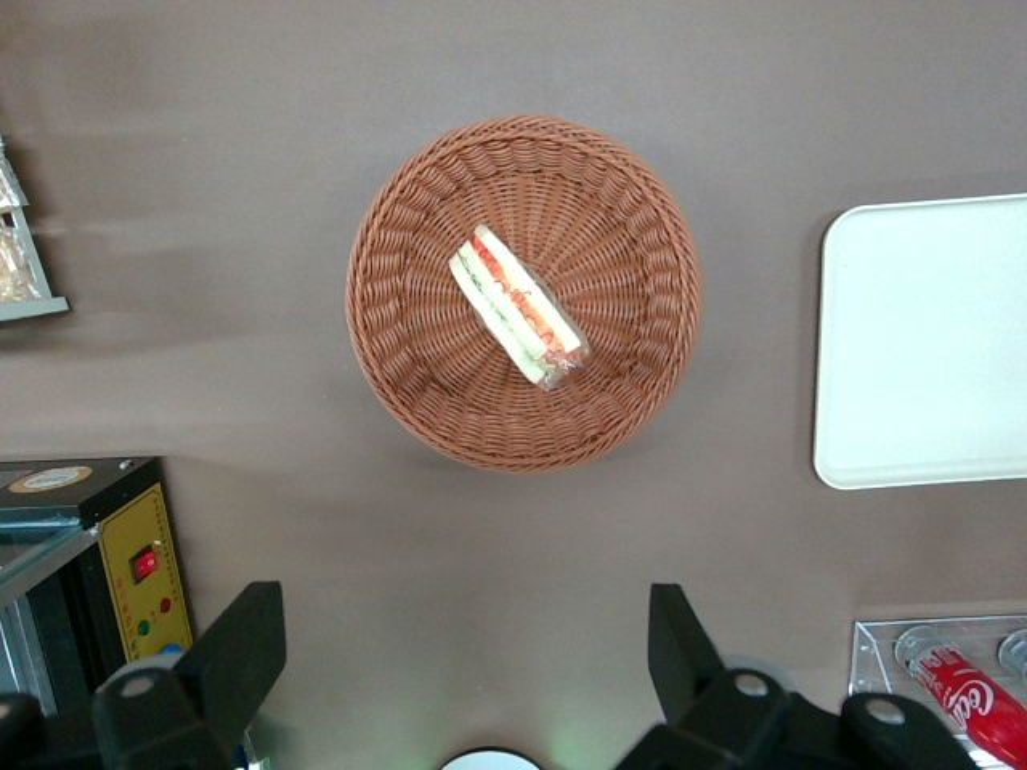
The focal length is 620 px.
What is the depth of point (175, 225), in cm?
56.0
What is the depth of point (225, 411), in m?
0.602
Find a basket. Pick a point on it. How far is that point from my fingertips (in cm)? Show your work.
Where the fingertips would meet: at (471, 592), depth ≈ 16.3 cm
Basket: at (572, 201), depth ≈ 53.5 cm
Ahead = object depth − fingertip depth = 53.5 − 16.3 = 37.2 cm
Right of the fingertips ≈ 5.9 cm
Down from the fingertips ≈ -21.8 cm
Total distance = √(ahead² + right² + down²) = √(37.2² + 5.9² + (-21.8)²) = 43.5 cm
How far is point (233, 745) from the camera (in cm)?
12.3
